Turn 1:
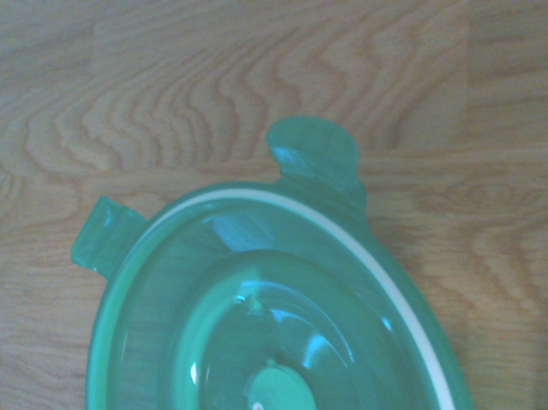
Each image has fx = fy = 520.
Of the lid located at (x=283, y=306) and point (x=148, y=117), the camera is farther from point (x=148, y=117).
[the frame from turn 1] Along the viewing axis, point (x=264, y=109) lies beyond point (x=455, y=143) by 4.4 centimeters.
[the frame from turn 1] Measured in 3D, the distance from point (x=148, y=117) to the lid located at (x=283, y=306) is 12.0 centimeters.
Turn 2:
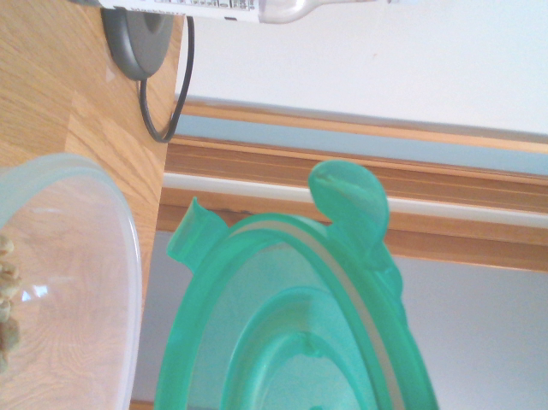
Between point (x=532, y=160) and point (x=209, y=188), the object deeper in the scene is point (x=209, y=188).
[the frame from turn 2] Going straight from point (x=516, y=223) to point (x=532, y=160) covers 43.8 centimeters.
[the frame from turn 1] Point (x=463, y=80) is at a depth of 17.0 centimeters.
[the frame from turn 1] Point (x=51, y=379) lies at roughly 28.6 centimeters from the camera.
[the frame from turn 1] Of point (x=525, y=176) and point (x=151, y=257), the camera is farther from point (x=151, y=257).
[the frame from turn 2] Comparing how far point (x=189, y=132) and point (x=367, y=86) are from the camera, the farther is point (x=189, y=132).
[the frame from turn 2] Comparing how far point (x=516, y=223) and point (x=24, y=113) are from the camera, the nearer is point (x=24, y=113).
